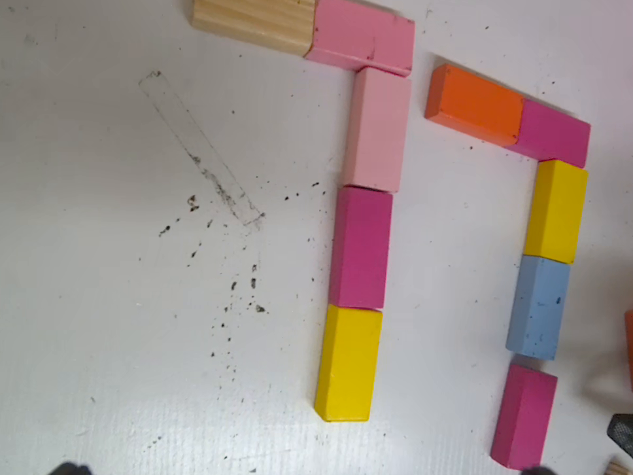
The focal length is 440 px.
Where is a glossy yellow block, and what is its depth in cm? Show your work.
Location: (354, 326)
Edge pixels: (320, 361), (375, 369)
Apparent size = √((375 − 320)² + (369 − 361)²) = 56 px
Real size ≈ 3.1 cm
Distance = focal length × real size ÷ apparent size = 440 × 3.1 ÷ 56 = 24.4 cm
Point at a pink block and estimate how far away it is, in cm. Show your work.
Location: (363, 37)
Edge pixels: (314, 26), (413, 50)
Apparent size = √((413 − 314)² + (50 − 26)²) = 102 px
Real size ≈ 5.8 cm
Distance = focal length × real size ÷ apparent size = 440 × 5.8 ÷ 102 = 25.0 cm
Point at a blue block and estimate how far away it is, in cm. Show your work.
Location: (541, 275)
Edge pixels: (514, 303), (562, 312)
Apparent size = √((562 − 514)² + (312 − 303)²) = 49 px
Real size ≈ 3.2 cm
Distance = focal length × real size ÷ apparent size = 440 × 3.2 ÷ 49 = 28.7 cm
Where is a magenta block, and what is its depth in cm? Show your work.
Location: (363, 209)
Edge pixels: (355, 307), (366, 189)
Apparent size = √((366 − 355)² + (307 − 189)²) = 119 px
Real size ≈ 6.1 cm
Distance = focal length × real size ÷ apparent size = 440 × 6.1 ÷ 119 = 22.6 cm
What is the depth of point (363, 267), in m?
0.239
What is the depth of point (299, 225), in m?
0.241
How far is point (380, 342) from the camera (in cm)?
25.9
